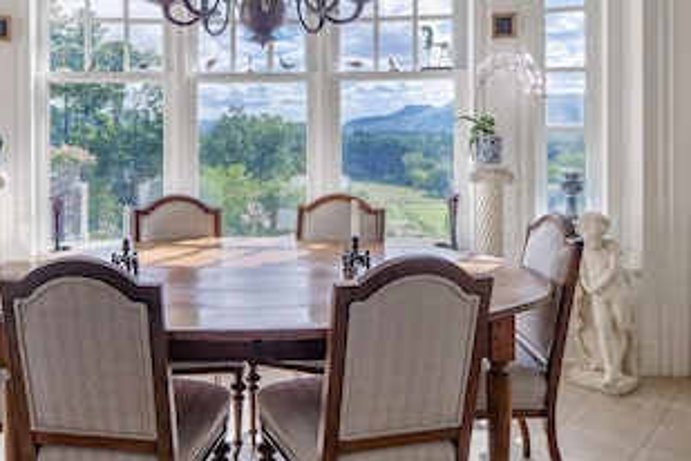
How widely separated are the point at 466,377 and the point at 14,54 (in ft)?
9.21

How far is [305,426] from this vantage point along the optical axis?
80.8 inches

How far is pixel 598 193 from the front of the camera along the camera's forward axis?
3.84 meters

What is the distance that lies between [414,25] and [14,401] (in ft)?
9.45

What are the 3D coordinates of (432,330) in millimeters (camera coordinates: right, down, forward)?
(205, 236, 1819)

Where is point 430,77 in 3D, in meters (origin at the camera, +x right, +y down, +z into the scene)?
(0.46, -0.85, 3.89)

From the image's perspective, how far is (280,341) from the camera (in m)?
1.92

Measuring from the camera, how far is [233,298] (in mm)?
2155

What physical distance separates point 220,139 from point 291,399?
2.07 m

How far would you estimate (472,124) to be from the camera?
3.81 metres

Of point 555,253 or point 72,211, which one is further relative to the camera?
point 72,211

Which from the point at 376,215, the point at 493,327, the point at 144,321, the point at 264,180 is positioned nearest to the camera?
the point at 144,321

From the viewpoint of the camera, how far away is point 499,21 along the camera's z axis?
369 cm

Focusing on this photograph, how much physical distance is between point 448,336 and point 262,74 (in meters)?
2.41

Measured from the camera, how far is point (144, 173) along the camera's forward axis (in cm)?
384

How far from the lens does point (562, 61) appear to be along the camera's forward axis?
3769 mm

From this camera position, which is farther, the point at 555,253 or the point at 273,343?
the point at 555,253

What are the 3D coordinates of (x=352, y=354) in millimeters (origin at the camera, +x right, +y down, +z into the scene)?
(7, 291, 1759)

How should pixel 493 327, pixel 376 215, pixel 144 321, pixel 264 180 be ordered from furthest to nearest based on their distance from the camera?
pixel 264 180 → pixel 376 215 → pixel 493 327 → pixel 144 321

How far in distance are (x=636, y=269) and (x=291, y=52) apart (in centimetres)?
208

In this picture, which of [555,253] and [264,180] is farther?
[264,180]

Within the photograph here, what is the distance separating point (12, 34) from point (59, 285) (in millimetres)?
2334

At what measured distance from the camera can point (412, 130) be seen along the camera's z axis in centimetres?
395
